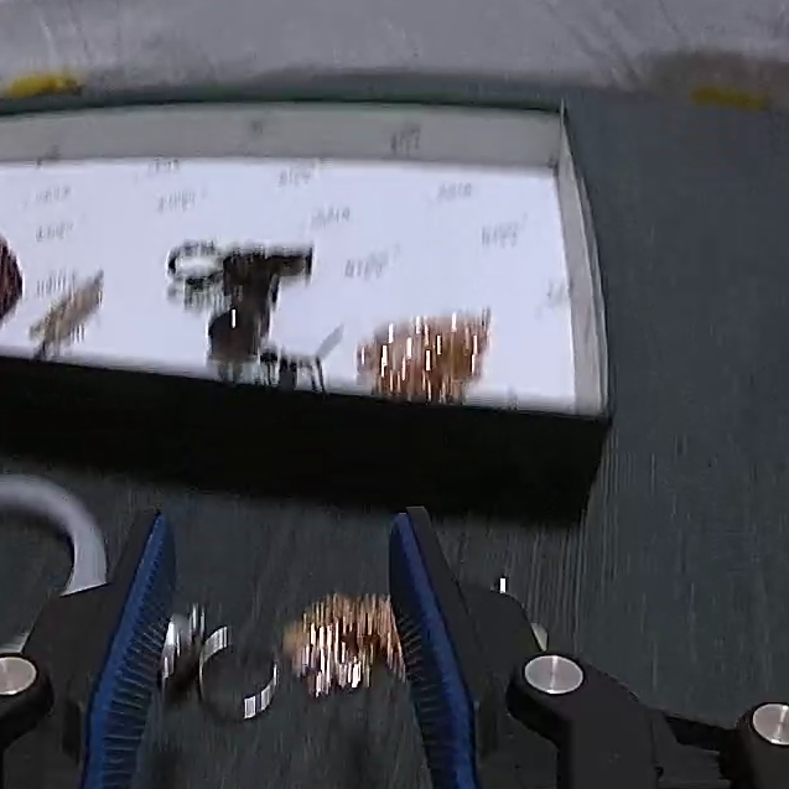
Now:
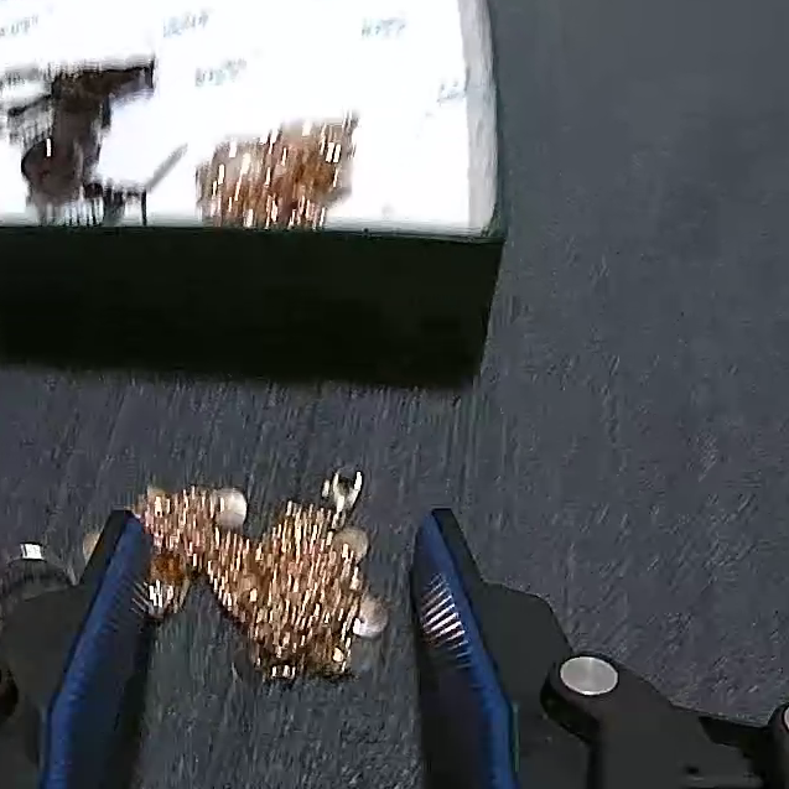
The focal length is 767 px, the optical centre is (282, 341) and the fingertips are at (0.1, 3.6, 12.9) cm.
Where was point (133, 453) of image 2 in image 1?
[317, 569]
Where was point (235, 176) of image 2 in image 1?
[399, 358]
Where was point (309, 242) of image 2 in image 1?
[455, 413]
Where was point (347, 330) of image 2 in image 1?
[488, 481]
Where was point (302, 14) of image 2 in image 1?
[431, 216]
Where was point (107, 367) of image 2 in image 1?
[284, 499]
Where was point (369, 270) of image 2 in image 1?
[514, 436]
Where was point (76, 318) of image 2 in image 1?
[266, 460]
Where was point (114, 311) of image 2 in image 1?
[302, 456]
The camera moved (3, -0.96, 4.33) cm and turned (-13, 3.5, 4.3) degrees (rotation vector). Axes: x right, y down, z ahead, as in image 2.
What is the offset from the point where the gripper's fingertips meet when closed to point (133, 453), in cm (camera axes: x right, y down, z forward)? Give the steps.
Same point in image 1: (317, 569)
Lens distortion: small
Corrected for the turn = (317, 569) rotated by (13, -3.5, -4.3) degrees = (279, 387)
Parallax in x = 279 - 133 = 146 px
Pixels from centre = 279 - 282 = -3 px
Depth = (focal length · move right - pixels from centre · move ahead) / parallax = (767 · 3 - (-3) · 4.33) / 146 = (2301 - (-12.99)) / 146 = 2313.99 / 146 = 15.8 cm
Right of the camera = (x - centre x) · depth / focal length = (133 - 282) · 15.8 / 767 = -3.1 cm
Down from the camera = (y - centre y) · depth / focal length = (453 - 341) · 15.8 / 767 = 2.3 cm
Offset = (right, down, depth) - fingertips = (-3.1, 2.3, 15.8) - (0.1, 3.6, 12.9) = (-3.2, -1.3, 2.9) cm
Between the fingers? no
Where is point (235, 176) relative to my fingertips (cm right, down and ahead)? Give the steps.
Same point in image 1: (399, 358)
Lens distortion: small
Corrected for the turn = (399, 358) rotated by (13, -3.5, -4.3) degrees = (348, 175)
Parallax in x = 348 - 235 = 113 px
Pixels from centre = 348 - 282 = 66 px
Depth = (focal length · move right - pixels from centre · move ahead) / parallax = (767 · 3 - 66 · 4.33) / 113 = (2301 - 285.78) / 113 = 2015.22 / 113 = 17.8 cm
Right of the camera = (x - centre x) · depth / focal length = (235 - 282) · 17.8 / 767 = -1.1 cm
Down from the camera = (y - centre y) · depth / focal length = (176 - 341) · 17.8 / 767 = -3.8 cm
Offset = (right, down, depth) - fingertips = (-1.1, -3.8, 17.8) - (0.1, 3.6, 12.9) = (-1.2, -7.4, 4.9) cm
Between the fingers? no
